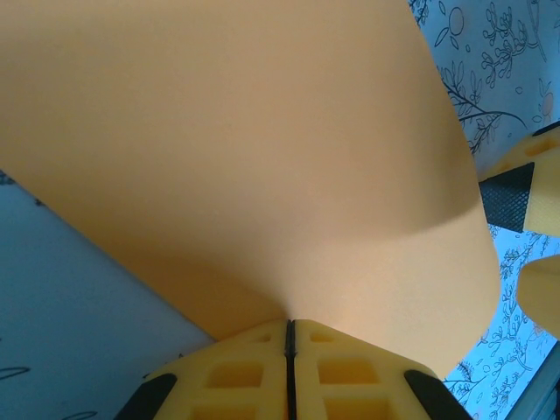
[INFO] point (496, 361) distance from viewpoint: 19.4 cm
[INFO] farther target (point (354, 153), point (221, 348)): point (354, 153)
[INFO] range to point (484, 335): 17.7 cm
